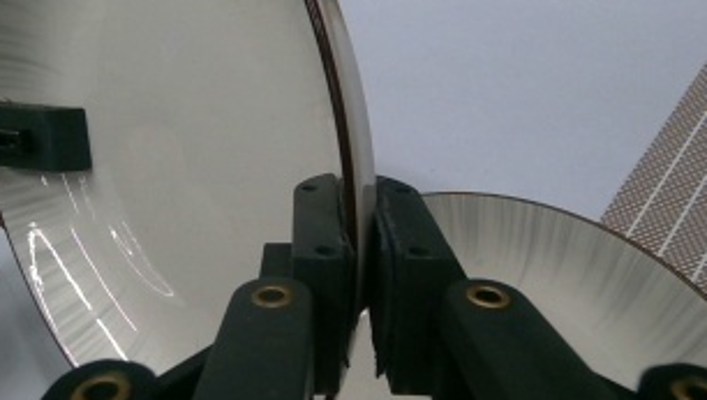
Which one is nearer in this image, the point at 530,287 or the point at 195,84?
the point at 195,84

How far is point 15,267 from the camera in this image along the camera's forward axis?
0.319 meters

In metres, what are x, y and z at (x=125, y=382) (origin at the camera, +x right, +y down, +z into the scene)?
(-0.026, 0.021, 0.054)

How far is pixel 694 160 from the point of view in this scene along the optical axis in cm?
22.2

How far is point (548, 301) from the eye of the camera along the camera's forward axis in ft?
0.566

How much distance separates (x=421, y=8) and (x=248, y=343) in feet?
1.279

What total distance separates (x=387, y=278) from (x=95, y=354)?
0.479 ft

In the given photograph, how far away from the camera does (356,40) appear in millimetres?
401

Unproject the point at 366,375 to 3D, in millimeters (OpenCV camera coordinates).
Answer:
(4, 66, 189)

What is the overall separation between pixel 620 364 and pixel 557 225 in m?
0.045

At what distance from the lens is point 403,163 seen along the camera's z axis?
280 millimetres

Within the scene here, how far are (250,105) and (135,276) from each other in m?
0.089

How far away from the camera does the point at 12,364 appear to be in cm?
25.5

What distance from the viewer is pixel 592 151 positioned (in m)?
0.243

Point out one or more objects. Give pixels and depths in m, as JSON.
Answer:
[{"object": "plate", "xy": [169, 102], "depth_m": 0.161}]

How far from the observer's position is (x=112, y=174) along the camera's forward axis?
183mm

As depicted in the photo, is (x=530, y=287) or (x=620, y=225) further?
(x=620, y=225)

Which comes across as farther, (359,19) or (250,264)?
(359,19)
